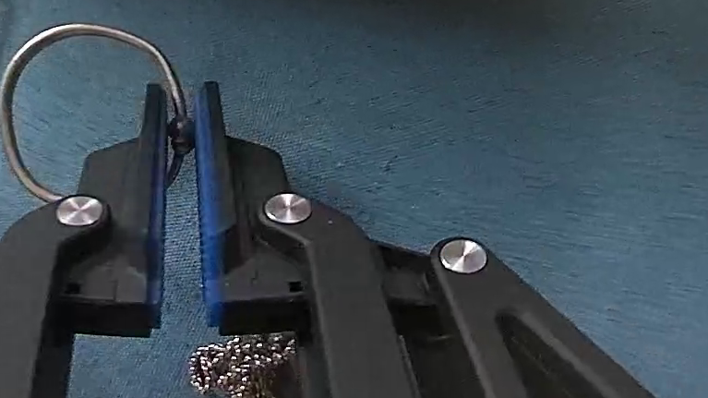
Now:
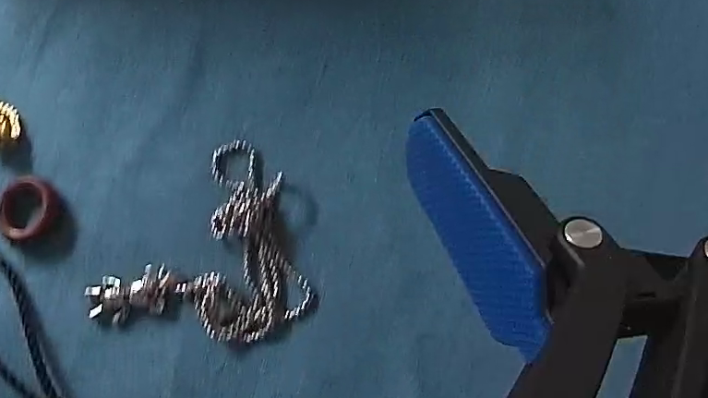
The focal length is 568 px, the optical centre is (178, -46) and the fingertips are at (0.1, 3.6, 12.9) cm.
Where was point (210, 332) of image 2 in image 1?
out of view
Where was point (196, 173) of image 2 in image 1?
[178, 283]
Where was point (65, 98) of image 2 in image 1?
[5, 124]
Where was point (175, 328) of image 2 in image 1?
out of view
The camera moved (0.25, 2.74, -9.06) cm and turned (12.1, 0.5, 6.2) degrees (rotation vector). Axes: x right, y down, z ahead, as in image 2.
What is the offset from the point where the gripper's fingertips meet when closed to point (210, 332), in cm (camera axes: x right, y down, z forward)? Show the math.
Match in image 1: out of view, so can't triangulate
Depth by eye ≈ 15.4 cm
Right of the camera ≈ 1.0 cm
Down from the camera ≈ 12.3 cm
Offset = (right, down, depth) - fingertips = (1.0, 12.3, 15.4) - (0.1, 3.6, 12.9) = (0.9, 8.7, 2.5) cm
Would the fingertips close on that exact spot? no
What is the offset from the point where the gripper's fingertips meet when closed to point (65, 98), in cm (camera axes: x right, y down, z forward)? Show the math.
Match in image 1: (5, 124)
Lens distortion: large, but it has little effect on this depth
With the camera's turn undone = (5, 124) rotated by (-12.1, -0.5, -6.2) degrees = (11, 287)
Disparity in y = 287 - 98 = 189 px
Pixels from centre = 287 - (-46) = 333 px
Depth = (focal length × move down - pixels from centre × move ahead) / disparity = (568 × 2.74 - 333 × (-9.06)) / 189 = (1556.32 - (-3016.98)) / 189 = 4573.3 / 189 = 24.2 cm
Right of the camera ≈ -5.0 cm
Down from the camera ≈ 6.4 cm
Offset = (right, down, depth) - fingertips = (-5.0, 6.4, 24.2) - (0.1, 3.6, 12.9) = (-5.1, 2.8, 11.3) cm
Would the fingertips close on that exact spot? no
